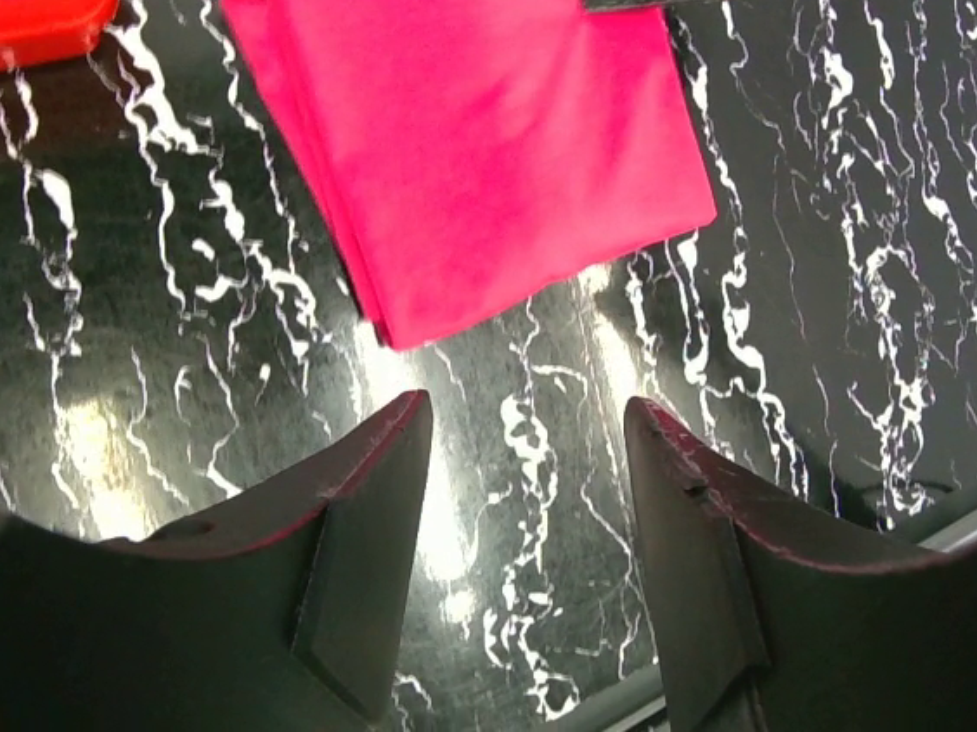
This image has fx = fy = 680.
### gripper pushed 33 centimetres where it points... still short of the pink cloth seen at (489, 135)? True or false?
false

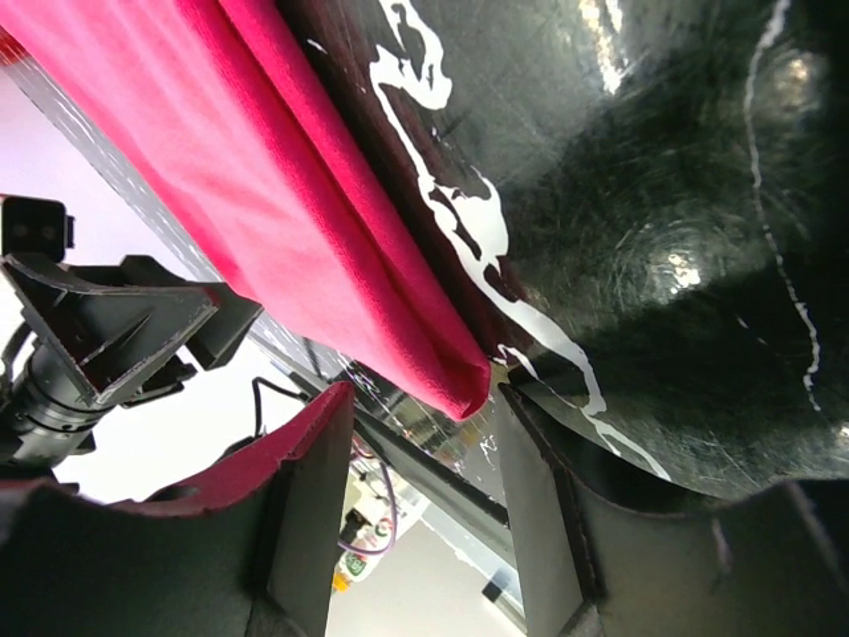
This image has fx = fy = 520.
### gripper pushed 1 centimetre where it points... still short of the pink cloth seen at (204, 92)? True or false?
true

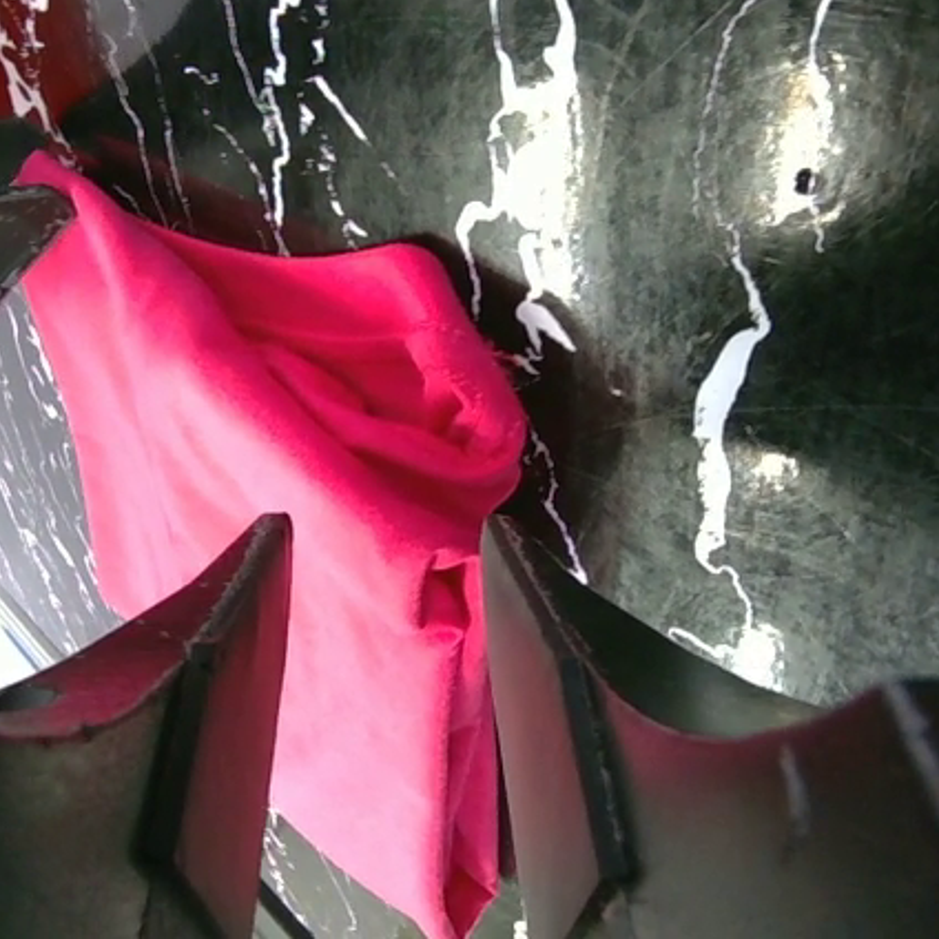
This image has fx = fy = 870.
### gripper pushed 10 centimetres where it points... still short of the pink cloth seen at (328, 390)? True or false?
false

